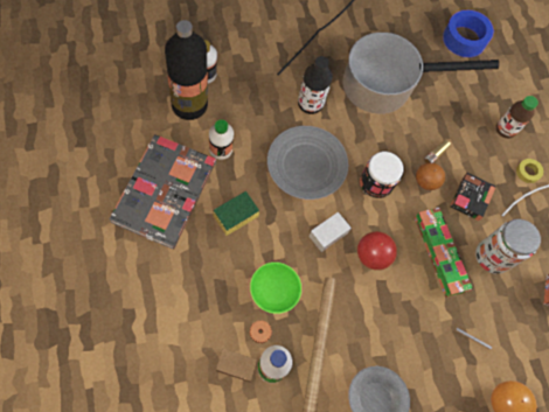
Between the jar @ (381, 175) and the spot at (486, 28), which is nearer the lens?
=> the jar @ (381, 175)
Quick one: depth of the block @ (329, 231)?
=> about 1.41 metres
Which has the lower depth value, the spot at (458, 53) or the bowl @ (379, 398)?
=> the bowl @ (379, 398)
Tell me if the spot at (471, 28) is nearer to the camera than 1 metre.
=> no
